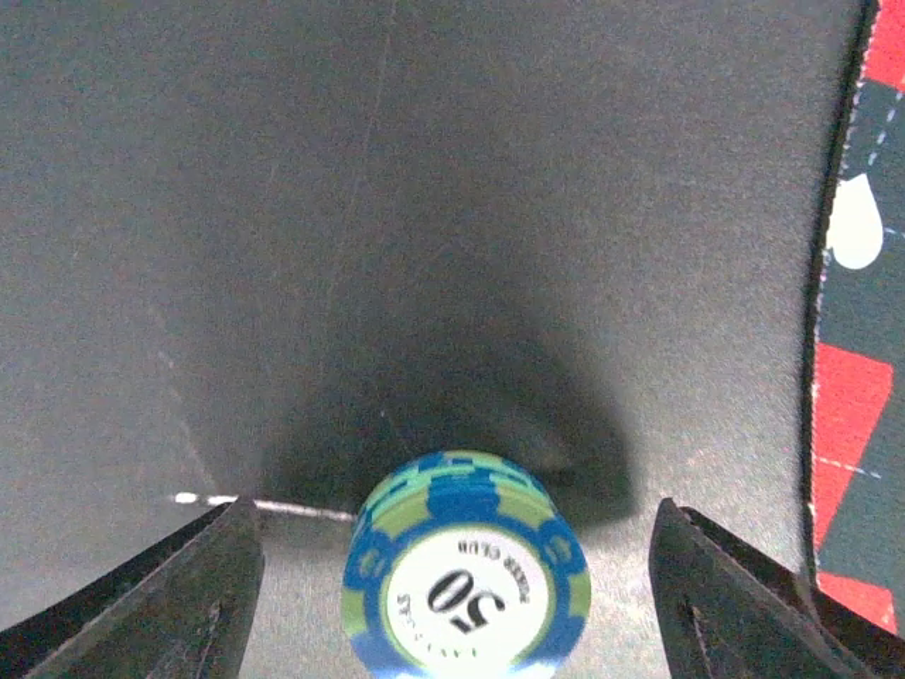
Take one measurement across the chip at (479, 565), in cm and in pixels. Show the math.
Actual size ~ 3.7 cm
Endpoints: (347, 565), (586, 565)
Size in pixels = 586 - 347 = 239 px
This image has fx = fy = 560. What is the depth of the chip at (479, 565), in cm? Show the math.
Distance from the camera = focal length * actual size / size in pixels = 560 * 3.7 / 239 = 8.7 cm
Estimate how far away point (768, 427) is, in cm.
10.0
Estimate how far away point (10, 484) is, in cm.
9.7
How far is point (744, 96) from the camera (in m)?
0.089
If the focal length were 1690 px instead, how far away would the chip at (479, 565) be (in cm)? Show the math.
Distance from the camera = focal length * actual size / size in pixels = 1690 * 3.7 / 239 = 26.2 cm
